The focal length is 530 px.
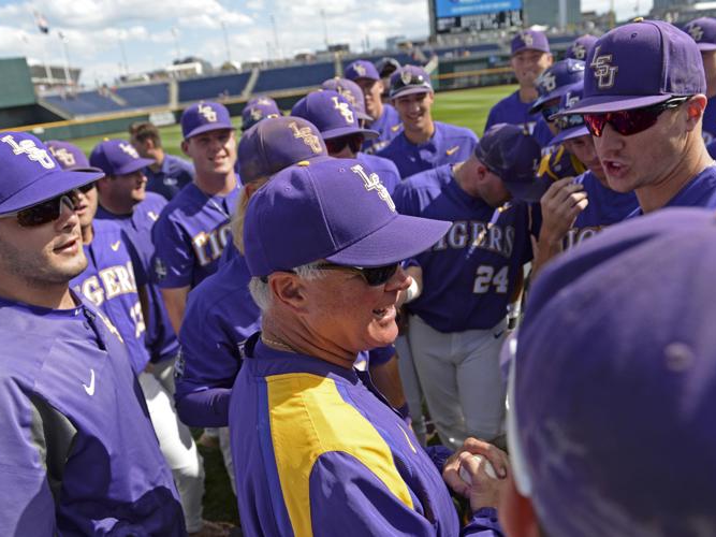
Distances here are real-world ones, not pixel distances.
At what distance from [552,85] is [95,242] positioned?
11.6ft

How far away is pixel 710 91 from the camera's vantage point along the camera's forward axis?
16.5 feet

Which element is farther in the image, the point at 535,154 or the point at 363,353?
the point at 535,154

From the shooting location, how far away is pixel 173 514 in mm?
2233

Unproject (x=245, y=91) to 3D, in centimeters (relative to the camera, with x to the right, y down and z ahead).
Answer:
(-979, -1537, 4649)

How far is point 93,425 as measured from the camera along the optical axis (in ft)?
6.19

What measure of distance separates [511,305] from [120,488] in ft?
9.37

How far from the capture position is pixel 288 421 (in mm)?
1346

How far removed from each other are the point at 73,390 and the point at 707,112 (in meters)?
5.65

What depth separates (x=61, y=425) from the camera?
1.78 metres

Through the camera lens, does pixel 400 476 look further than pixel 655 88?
No

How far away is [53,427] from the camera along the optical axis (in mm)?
1769

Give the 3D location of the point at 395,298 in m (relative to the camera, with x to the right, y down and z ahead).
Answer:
(0.12, 0.10, 1.76)

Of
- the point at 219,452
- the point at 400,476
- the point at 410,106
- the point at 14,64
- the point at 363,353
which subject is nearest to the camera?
the point at 400,476

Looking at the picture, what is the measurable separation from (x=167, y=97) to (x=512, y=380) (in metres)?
52.7

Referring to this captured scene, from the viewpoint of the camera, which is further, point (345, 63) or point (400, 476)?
point (345, 63)

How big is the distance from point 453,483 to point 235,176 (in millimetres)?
3551

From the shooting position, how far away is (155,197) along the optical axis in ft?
16.7

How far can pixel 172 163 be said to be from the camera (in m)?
6.88

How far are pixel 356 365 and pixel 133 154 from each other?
345 cm

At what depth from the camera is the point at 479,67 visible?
135ft

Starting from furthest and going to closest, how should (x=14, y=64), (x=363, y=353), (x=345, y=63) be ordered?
(x=345, y=63) → (x=14, y=64) → (x=363, y=353)

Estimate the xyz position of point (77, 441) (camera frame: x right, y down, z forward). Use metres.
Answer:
(-0.96, 0.60, 1.85)
